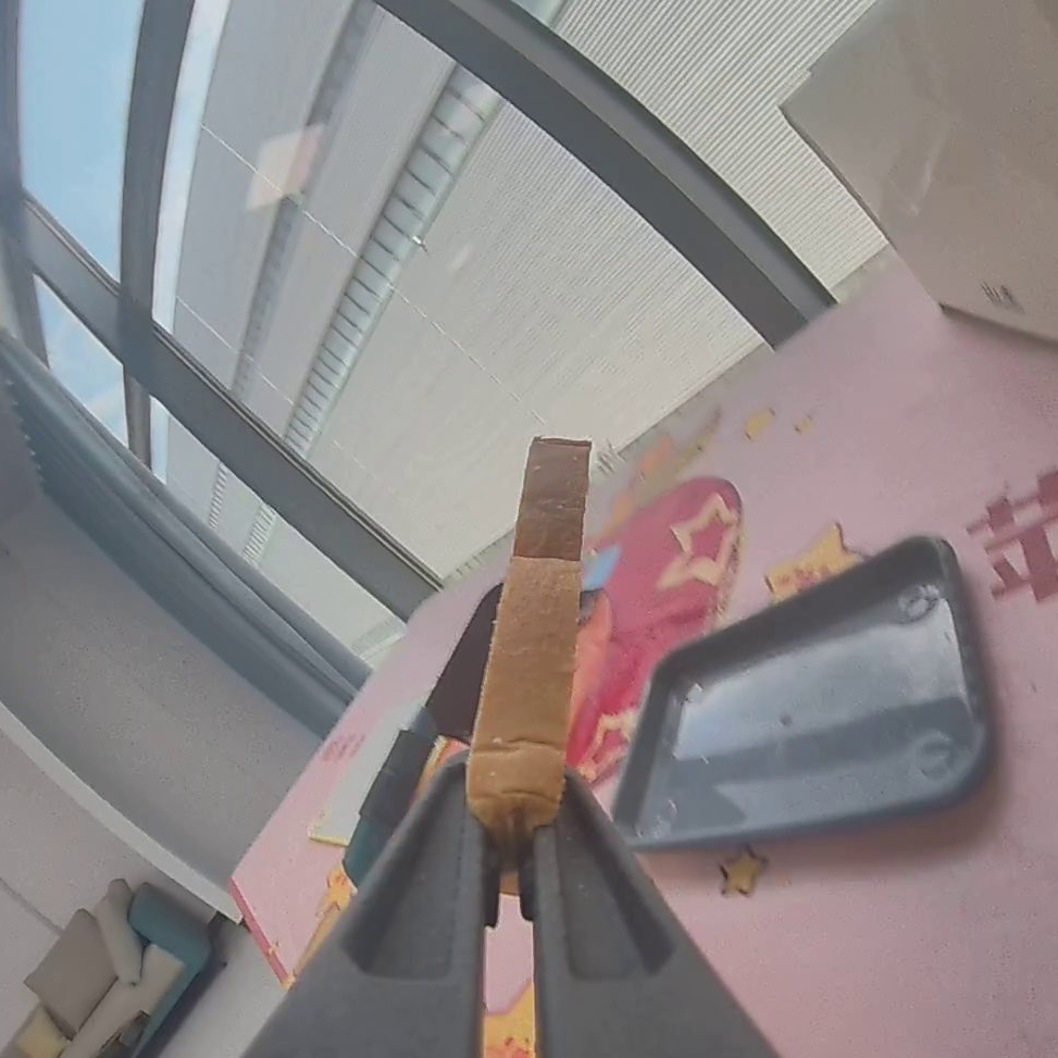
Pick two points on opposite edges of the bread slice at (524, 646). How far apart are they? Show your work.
Real size ≈ 1.3 cm
Edge pixels: (491, 643), (575, 651)
Apparent size = √((575 − 491)² + (651 − 643)²) = 84 px
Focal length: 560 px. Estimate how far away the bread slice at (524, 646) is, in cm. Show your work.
Distance = focal length × real size / apparent size = 560 × 1.3 / 84 = 8.7 cm
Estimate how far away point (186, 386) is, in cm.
169.3
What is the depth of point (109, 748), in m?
2.774
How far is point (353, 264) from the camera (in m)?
1.131
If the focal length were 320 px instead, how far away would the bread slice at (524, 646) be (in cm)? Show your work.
Distance = focal length × real size / apparent size = 320 × 1.3 / 84 = 5.0 cm
